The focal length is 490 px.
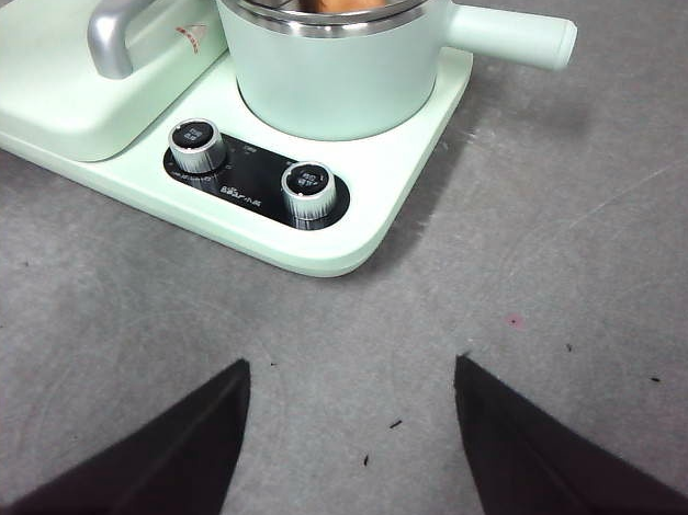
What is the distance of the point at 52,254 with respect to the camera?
0.368 metres

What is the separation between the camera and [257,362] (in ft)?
1.049

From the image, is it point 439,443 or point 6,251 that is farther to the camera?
point 6,251

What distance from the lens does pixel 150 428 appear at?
8.8 cm

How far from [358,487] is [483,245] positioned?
189 millimetres

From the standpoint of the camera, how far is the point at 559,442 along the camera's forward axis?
0.081m

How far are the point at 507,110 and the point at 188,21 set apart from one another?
0.906ft

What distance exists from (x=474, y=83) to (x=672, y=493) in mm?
451

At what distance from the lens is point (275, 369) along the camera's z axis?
317 mm

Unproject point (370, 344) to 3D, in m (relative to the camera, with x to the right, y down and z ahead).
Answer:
(0.017, 0.058, 0.325)

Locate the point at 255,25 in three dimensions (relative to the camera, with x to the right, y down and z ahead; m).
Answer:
(-0.052, -0.136, 0.292)

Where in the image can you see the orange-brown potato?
(341,2)

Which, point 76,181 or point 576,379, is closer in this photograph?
point 576,379

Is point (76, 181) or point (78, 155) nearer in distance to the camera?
point (78, 155)

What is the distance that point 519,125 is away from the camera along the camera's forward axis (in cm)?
43.4

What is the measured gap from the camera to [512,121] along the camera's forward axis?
43.7 centimetres

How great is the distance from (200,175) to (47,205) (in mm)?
151

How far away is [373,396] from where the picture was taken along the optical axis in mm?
307
